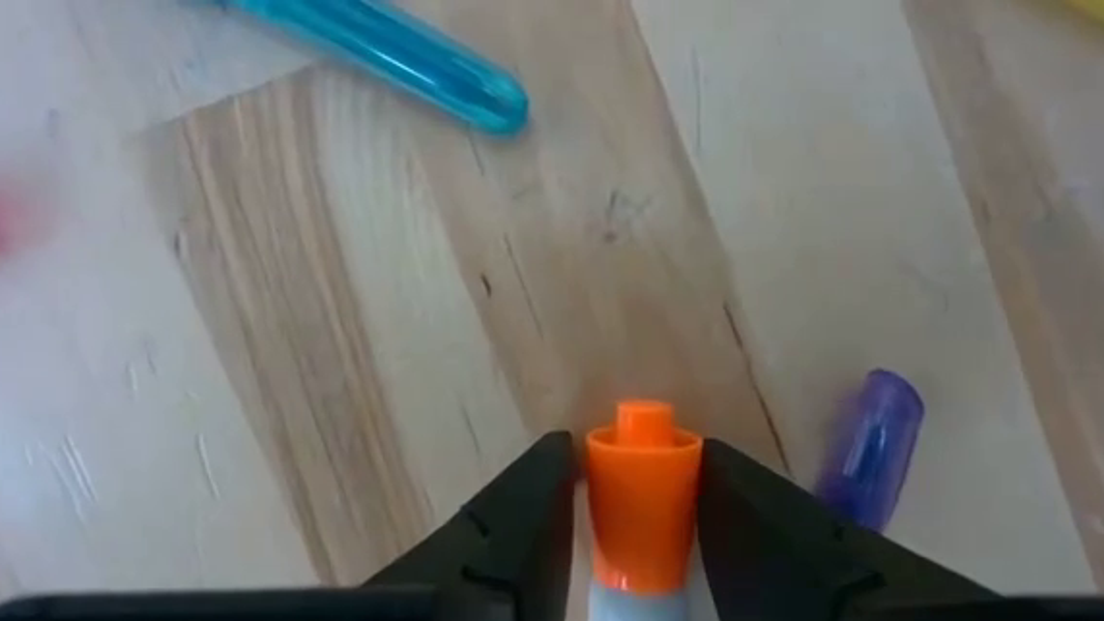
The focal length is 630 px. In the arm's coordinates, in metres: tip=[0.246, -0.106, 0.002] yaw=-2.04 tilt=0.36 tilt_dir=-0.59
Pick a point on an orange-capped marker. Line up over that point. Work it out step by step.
Orange-capped marker: pixel (640, 513)
Spot straight below the gripper: (637, 463)
Error right in the image ≈ 0.000 m
Error up in the image ≈ -0.006 m
Image right, in the arm's axes = (cos(yaw), sin(yaw)) = (cos(-2.04), sin(-2.04)) = (-0.452, -0.892)
Image up, in the arm's axes = (-sin(yaw), cos(yaw)) = (0.892, -0.452)
Move = error right × image right + error up × image up = 0.000 × (-0.452, -0.892) + (-0.006) × (0.892, -0.452) = (-0.005, 0.003) m
New position = tip + move = (0.246, -0.106) + (-0.005, 0.003) = (0.241, -0.103) m
Length of the move = √((-0.005)² + 0.003²) = 0.006 m
Already lined up (within 0.02 m)? 0.006 < 0.02, so yes
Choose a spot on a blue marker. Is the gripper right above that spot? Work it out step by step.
Blue marker: pixel (385, 59)
Spot straight below the gripper: (637, 463)
Error right in the image ≈ -0.040 m
Error up in the image ≈ 0.065 m
Image right, in the arm's axes = (cos(yaw), sin(yaw)) = (cos(-2.04), sin(-2.04)) = (-0.452, -0.892)
Image up, in the arm's axes = (-sin(yaw), cos(yaw)) = (0.892, -0.452)
Move = error right × image right + error up × image up = -0.040 × (-0.452, -0.892) + 0.065 × (0.892, -0.452) = (0.076, 0.006) m
New position = tip + move = (0.246, -0.106) + (0.076, 0.006) = (0.322, -0.100) m
Length of the move = √(0.076² + 0.006²) = 0.076 m
Lined up (within 0.02 m)? 0.076 ≥ 0.02, so no
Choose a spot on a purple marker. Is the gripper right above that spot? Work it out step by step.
Purple marker: pixel (869, 445)
Spot straight below the gripper: (637, 463)
Error right in the image ≈ 0.040 m
Error up in the image ≈ 0.003 m
Image right, in the arm's axes = (cos(yaw), sin(yaw)) = (cos(-2.04), sin(-2.04)) = (-0.452, -0.892)
Image up, in the arm's axes = (-sin(yaw), cos(yaw)) = (0.892, -0.452)
Move = error right × image right + error up × image up = 0.040 × (-0.452, -0.892) + 0.003 × (0.892, -0.452) = (-0.015, -0.037) m
New position = tip + move = (0.246, -0.106) + (-0.015, -0.037) = (0.231, -0.143) m
Length of the move = √((-0.015)² + (-0.037)²) = 0.040 m
Lined up (within 0.02 m)? 0.040 ≥ 0.02, so no
